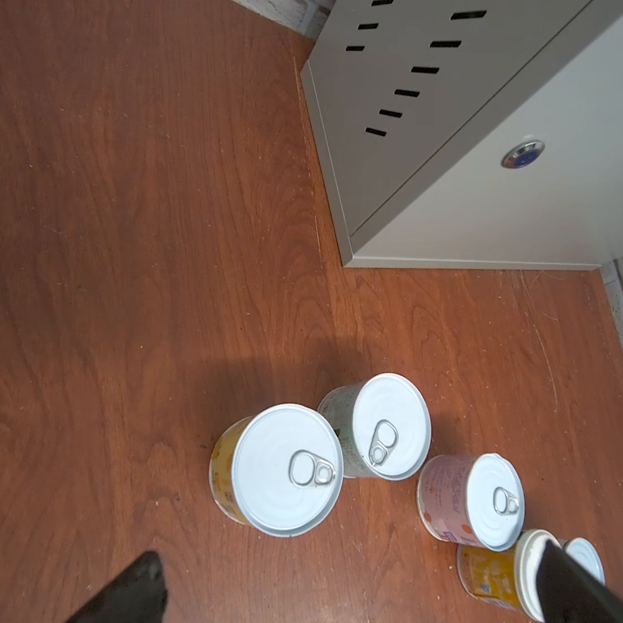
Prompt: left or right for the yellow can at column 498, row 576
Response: right

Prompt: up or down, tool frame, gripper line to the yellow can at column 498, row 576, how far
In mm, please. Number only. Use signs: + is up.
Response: -220

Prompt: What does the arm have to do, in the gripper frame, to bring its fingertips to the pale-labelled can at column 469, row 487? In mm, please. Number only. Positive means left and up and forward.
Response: -100, -148, 171

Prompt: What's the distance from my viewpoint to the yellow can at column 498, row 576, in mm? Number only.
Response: 326

